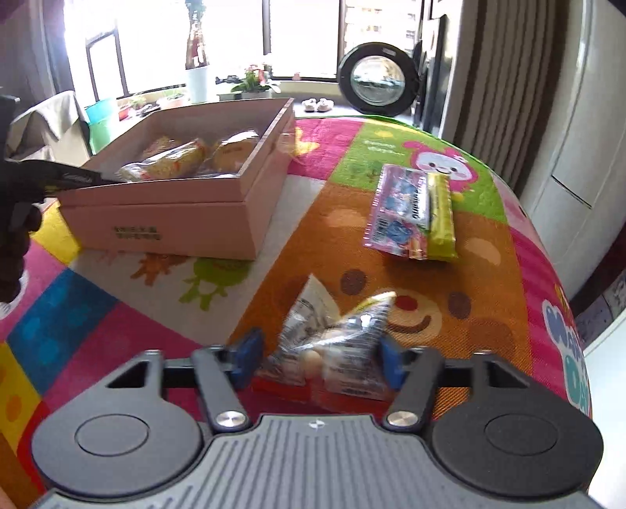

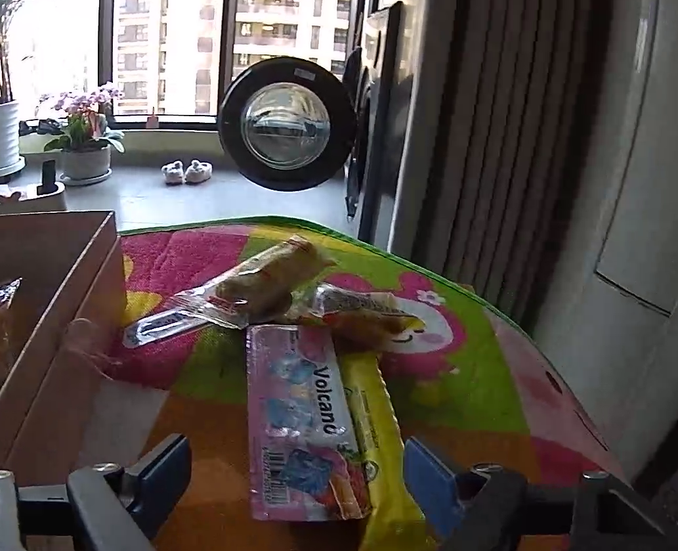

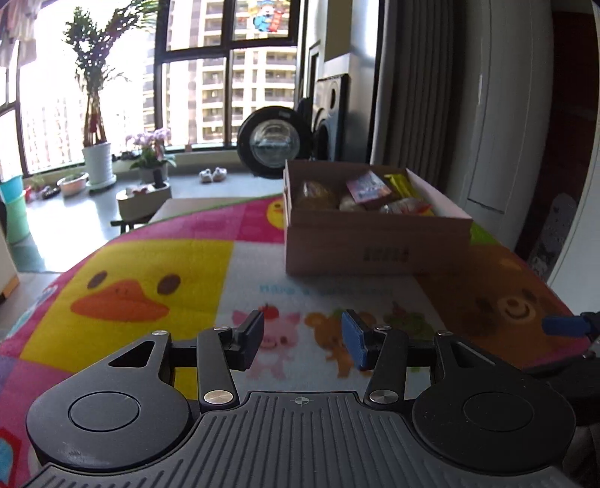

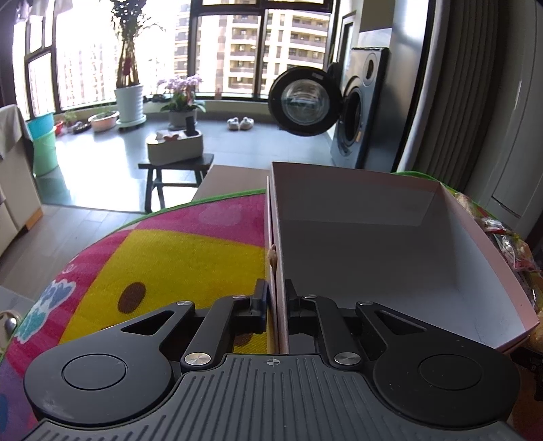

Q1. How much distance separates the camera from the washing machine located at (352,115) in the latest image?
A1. Approximately 1.39 m.

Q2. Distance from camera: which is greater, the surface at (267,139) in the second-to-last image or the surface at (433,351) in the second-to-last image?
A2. The surface at (267,139) in the second-to-last image.

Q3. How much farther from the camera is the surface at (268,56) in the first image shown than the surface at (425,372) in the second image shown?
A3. 1.70 m.

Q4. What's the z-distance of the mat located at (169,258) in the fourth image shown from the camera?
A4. Approximately 0.21 m.

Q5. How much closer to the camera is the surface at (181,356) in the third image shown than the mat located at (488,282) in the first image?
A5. 0.11 m.

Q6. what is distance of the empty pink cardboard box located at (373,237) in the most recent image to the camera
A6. Approximately 0.24 m.

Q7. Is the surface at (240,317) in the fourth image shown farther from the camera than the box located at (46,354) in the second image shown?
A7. No.

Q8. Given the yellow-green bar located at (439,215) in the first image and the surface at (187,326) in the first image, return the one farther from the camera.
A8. The yellow-green bar located at (439,215) in the first image.

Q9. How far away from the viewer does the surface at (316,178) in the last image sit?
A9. Approximately 0.23 m.

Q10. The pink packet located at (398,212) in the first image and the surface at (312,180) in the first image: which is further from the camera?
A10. The surface at (312,180) in the first image.

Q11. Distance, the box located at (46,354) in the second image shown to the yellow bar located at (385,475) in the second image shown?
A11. Approximately 0.14 m.

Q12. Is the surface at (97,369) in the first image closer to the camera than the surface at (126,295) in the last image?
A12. Yes.

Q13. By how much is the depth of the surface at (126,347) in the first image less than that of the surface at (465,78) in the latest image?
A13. 0.38 m.

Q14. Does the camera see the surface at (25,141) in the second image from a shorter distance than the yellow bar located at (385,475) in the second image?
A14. No.

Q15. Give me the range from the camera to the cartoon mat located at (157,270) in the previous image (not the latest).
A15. Approximately 0.25 m.

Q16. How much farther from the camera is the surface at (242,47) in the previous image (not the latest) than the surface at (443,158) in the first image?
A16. 1.63 m.

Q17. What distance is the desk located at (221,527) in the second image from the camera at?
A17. Approximately 0.16 m.

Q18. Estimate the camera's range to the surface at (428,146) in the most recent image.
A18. Approximately 0.71 m.

